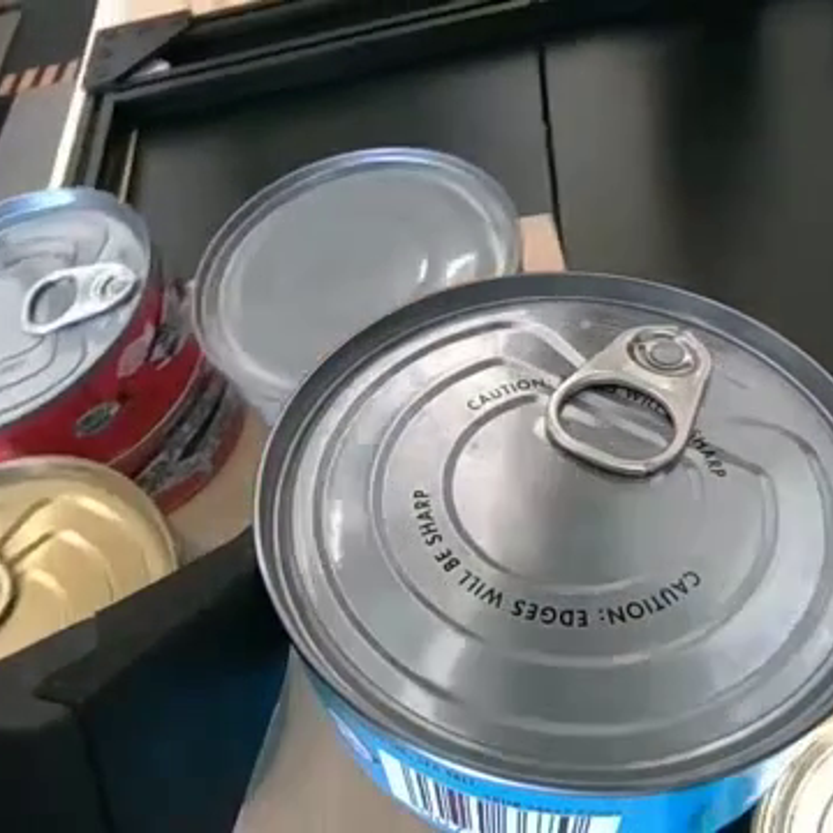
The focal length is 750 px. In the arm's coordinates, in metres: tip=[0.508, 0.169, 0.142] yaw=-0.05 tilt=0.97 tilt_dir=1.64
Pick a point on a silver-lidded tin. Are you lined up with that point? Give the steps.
Silver-lidded tin: pixel (586, 533)
Where the gripper would land if lowered vertically: (577, 554)
Error right in the picture ≈ 0.003 m
Error up in the picture ≈ -0.006 m (measured in the arm's xy plane; from this camera angle, the point appears above the landing spot)
Picture right, in the arm's axes = (cos(yaw), sin(yaw)) = (cos(-0.05), sin(-0.05)) = (0.999, -0.050)
Picture up, in the arm's axes = (-sin(yaw), cos(yaw)) = (0.050, 0.999)
Move = error right * picture right + error up * picture up = 0.003 * (0.999, -0.050) + (-0.006) * (0.050, 0.999) = (0.003, -0.006) m
Target = tip + move = (0.508, 0.169) + (0.003, -0.006) = (0.511, 0.163) m
Length of the move = sqrt(0.003^2 + (-0.006)^2) = 0.007 m
Lined up (within 0.02 m)? 0.007 < 0.02, so yes
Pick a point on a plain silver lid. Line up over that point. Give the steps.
Plain silver lid: pixel (350, 244)
Where the gripper would land if lowered vertically: (577, 554)
Error right in the picture ≈ -0.057 m
Error up in the picture ≈ 0.106 m
Picture right, in the arm's axes = (cos(yaw), sin(yaw)) = (cos(-0.05), sin(-0.05)) = (0.999, -0.050)
Picture up, in the arm's axes = (-sin(yaw), cos(yaw)) = (0.050, 0.999)
Move = error right * picture right + error up * picture up = -0.057 * (0.999, -0.050) + 0.106 * (0.050, 0.999) = (-0.052, 0.109) m
Target = tip + move = (0.508, 0.169) + (-0.052, 0.109) = (0.456, 0.278) m
Length of the move = sqrt((-0.052)^2 + 0.109^2) = 0.121 m
Lined up to begin with (within 0.02 m)? 0.121 >= 0.02, so no
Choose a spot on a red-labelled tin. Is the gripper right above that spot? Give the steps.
Red-labelled tin: pixel (5, 313)
Where the gripper would land if lowered vertically: (577, 554)
Error right in the picture ≈ -0.155 m
Error up in the picture ≈ 0.094 m
Picture right, in the arm's axes = (cos(yaw), sin(yaw)) = (cos(-0.05), sin(-0.05)) = (0.999, -0.050)
Picture up, in the arm's axes = (-sin(yaw), cos(yaw)) = (0.050, 0.999)
Move = error right * picture right + error up * picture up = -0.155 * (0.999, -0.050) + 0.094 * (0.050, 0.999) = (-0.150, 0.102) m
Target = tip + move = (0.508, 0.169) + (-0.150, 0.102) = (0.358, 0.271) m
Length of the move = sqrt((-0.150)^2 + 0.102^2) = 0.181 m
Lined up (within 0.02 m)? 0.181 >= 0.02, so no
